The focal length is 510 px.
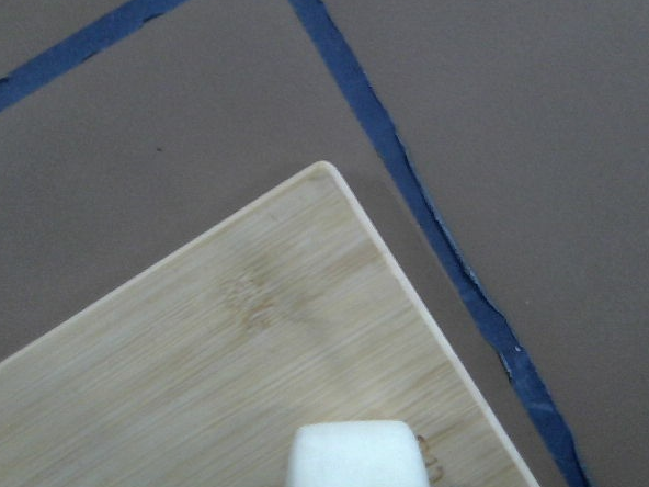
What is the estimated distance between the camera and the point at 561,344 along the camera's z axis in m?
0.166

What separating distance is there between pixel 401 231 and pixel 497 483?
0.267ft

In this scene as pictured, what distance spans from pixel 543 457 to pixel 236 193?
0.436ft

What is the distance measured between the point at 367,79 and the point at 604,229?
0.302 ft

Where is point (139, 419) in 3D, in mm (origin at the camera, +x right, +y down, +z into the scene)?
(-56, 53, 153)

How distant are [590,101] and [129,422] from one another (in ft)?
0.584

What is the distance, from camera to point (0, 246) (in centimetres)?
16.9

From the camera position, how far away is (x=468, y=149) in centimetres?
16.8

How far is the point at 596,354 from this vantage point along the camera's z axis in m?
0.166

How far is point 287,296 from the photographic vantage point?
15.2cm

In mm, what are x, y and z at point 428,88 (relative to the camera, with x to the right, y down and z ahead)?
(34, -51, 169)

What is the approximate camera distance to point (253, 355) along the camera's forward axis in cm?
15.2

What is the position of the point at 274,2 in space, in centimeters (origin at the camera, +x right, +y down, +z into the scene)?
(-1.7, -8.0, 17.0)

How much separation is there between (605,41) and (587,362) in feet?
0.347

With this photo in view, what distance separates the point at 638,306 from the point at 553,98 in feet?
0.242

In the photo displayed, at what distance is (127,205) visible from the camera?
0.169 metres

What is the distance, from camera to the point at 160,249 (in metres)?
0.169

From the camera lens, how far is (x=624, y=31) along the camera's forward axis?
0.553 ft
